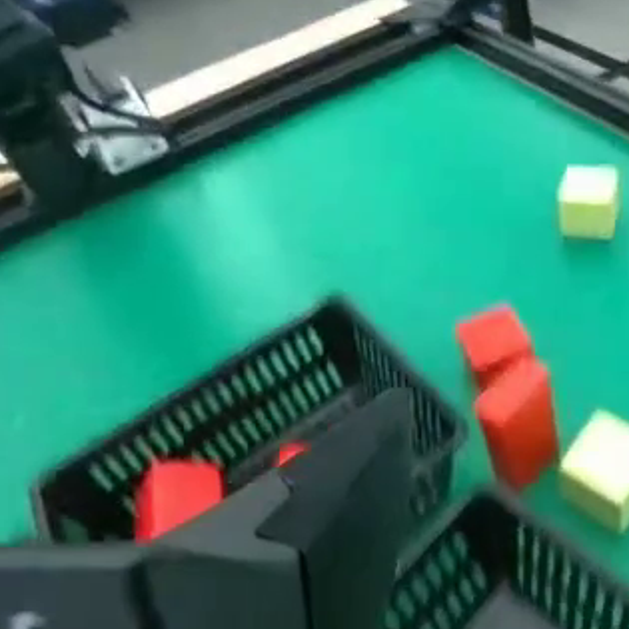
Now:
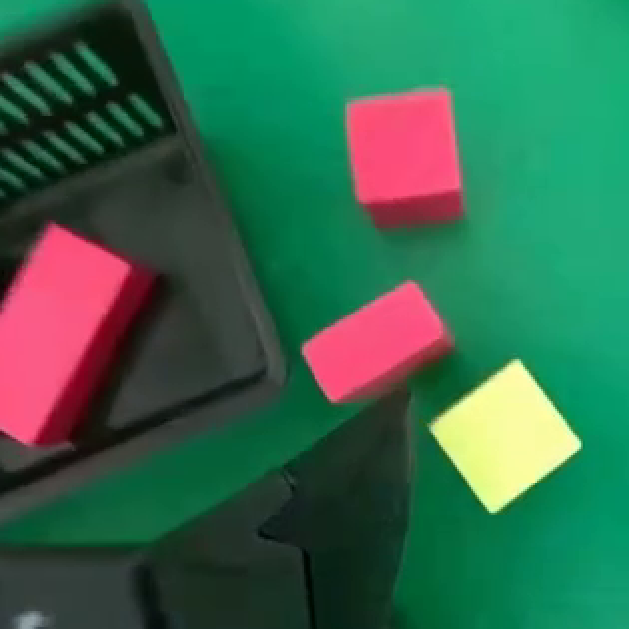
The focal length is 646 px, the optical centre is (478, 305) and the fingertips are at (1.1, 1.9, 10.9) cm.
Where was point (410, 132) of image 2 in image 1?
[494, 327]
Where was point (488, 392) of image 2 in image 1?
[589, 430]
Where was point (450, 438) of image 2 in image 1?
[574, 465]
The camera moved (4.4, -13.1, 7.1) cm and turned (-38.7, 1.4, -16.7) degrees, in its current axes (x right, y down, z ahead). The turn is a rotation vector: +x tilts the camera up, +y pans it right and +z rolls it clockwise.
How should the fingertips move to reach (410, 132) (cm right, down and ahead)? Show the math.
In image 1: (494, 327)
Lens distortion: small
Without the rotation = (494, 327) rotated by (38.7, -1.4, 16.7) degrees = (547, -166)
Shift in y = -166 - 132 = -298 px
Pixels from centre = -166 - 305 = -471 px
Depth = (focal length · move down - pixels from centre · move ahead) / shift = (646 · (-13.1) - (-471) · 7.1) / (-298) = (-8462.6 - (-3344.1)) / (-298) = -5118.5 / (-298) = 17.2 cm
Right of the camera = (x - centre x) · depth / focal length = (410 - 478) · 17.2 / 646 = -1.8 cm
Down from the camera = (y - centre y) · depth / focal length = (132 - 305) · 17.2 / 646 = -4.6 cm
Offset = (right, down, depth) - fingertips = (-1.8, -4.6, 17.2) - (1.1, 1.9, 10.9) = (-2.9, -6.5, 6.3) cm
Between the fingers? no
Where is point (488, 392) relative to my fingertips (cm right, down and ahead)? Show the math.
In image 1: (589, 430)
Lens distortion: small
Without the rotation = (589, 430) rotated by (38.7, -1.4, 16.7) degrees = (607, 2)
Shift in y = 2 - 392 = -390 px
Pixels from centre = 2 - 305 = -303 px
Depth = (focal length · move down - pixels from centre · move ahead) / shift = (646 · (-13.1) - (-303) · 7.1) / (-390) = (-8462.6 - (-2151.3)) / (-390) = -6311.3 / (-390) = 16.2 cm
Right of the camera = (x - centre x) · depth / focal length = (488 - 478) · 16.2 / 646 = 0.3 cm
Down from the camera = (y - centre y) · depth / focal length = (392 - 305) · 16.2 / 646 = 2.2 cm
Offset = (right, down, depth) - fingertips = (0.3, 2.2, 16.2) - (1.1, 1.9, 10.9) = (-0.8, 0.3, 5.3) cm
Between the fingers? no
